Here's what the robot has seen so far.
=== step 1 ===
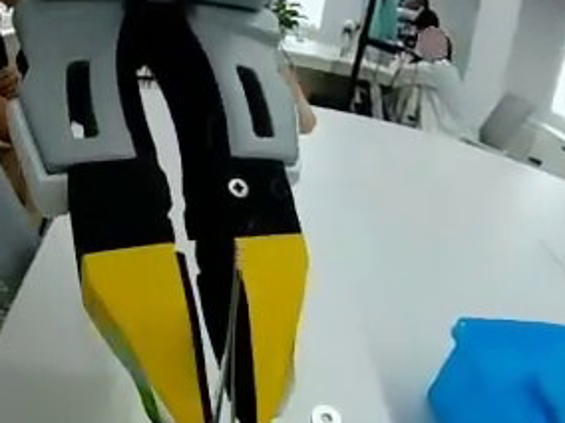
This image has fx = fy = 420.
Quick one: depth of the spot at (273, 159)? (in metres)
0.115 metres, roughly.

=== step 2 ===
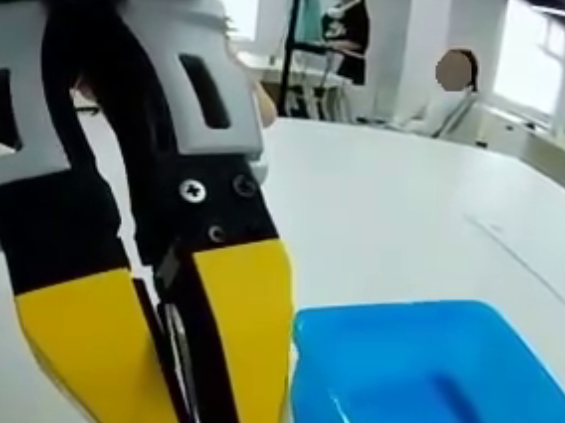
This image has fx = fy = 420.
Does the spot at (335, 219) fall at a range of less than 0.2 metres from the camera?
No.

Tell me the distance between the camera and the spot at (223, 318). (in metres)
0.075 metres.

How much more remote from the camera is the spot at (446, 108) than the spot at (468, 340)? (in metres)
Looks like 1.796 metres.

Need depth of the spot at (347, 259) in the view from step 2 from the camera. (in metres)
The camera is 0.344 metres from the spot at (347, 259) in the view from step 2.

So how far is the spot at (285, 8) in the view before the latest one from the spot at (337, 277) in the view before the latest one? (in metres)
Roughly 3.170 metres.

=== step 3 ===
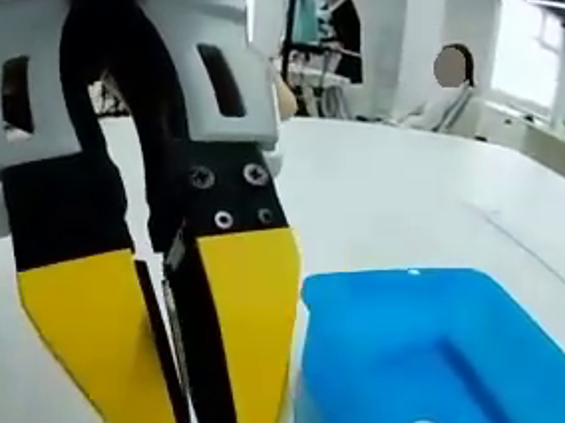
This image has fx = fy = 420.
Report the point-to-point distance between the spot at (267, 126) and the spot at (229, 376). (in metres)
~0.057 metres

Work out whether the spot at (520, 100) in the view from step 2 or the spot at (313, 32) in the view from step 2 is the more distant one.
That would be the spot at (520, 100) in the view from step 2.

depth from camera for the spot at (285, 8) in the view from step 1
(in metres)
It's roughly 3.020 metres from the lens.

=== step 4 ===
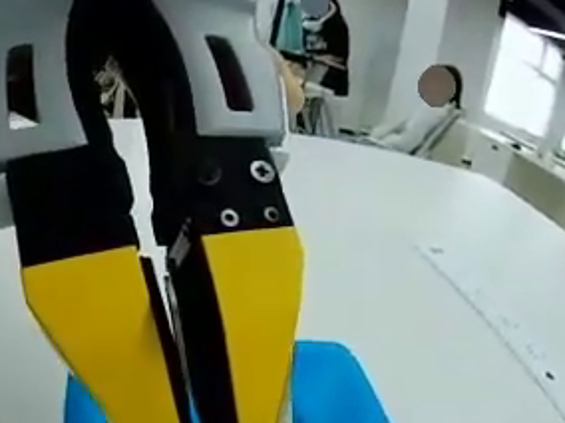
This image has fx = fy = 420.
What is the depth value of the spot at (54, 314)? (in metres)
Around 0.060 metres.

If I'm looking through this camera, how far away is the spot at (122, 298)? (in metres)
About 0.066 metres from the camera.

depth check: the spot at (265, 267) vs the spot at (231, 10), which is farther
The spot at (231, 10), by depth.

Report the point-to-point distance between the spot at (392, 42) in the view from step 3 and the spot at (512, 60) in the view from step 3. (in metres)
About 1.522 metres, straight-line.

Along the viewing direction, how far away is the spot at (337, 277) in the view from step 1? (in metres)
0.309 metres.

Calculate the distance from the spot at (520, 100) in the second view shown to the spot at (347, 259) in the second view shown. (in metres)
Best guess: 5.332 metres.

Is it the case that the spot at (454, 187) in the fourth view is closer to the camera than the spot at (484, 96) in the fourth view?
Yes.

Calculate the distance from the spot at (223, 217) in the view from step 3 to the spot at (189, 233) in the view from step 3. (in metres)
0.007 metres or so.

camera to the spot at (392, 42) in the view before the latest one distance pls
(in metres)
Close to 4.405 metres.

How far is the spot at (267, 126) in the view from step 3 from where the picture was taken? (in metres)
Estimated at 0.098 metres.

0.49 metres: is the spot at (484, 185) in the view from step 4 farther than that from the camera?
Yes.

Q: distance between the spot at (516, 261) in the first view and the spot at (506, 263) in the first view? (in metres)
~0.025 metres

